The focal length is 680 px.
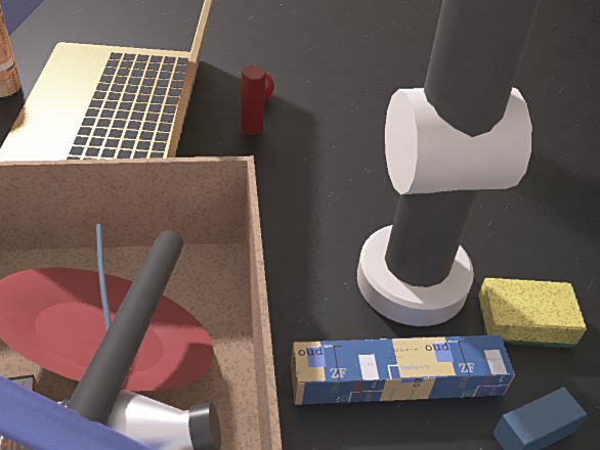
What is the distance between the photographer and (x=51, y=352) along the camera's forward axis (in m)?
0.530

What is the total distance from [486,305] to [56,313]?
0.405 meters

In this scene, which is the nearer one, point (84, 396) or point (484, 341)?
point (84, 396)

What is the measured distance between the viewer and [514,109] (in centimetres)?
54.2

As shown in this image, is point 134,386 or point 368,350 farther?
point 368,350

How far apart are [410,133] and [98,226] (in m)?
0.276

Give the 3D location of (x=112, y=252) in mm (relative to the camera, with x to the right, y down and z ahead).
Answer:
(-198, 29, 708)

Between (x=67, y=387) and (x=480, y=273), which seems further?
(x=480, y=273)

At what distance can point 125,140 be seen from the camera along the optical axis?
820 mm

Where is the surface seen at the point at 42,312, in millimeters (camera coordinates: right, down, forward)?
(-223, 76, 583)

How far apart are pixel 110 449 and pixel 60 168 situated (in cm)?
34.0

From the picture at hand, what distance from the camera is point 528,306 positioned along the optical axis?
659 millimetres

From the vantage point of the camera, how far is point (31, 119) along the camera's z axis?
0.838 metres

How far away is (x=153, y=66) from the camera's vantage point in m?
0.934

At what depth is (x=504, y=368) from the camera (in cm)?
60.4

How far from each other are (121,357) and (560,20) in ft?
3.238

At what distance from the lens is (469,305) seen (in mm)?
697

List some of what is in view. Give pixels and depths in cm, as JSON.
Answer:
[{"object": "box", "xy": [399, 369], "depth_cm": 59.5}, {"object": "laptop", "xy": [110, 98], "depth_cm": 87.7}, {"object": "plate", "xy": [75, 327], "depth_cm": 58.0}]
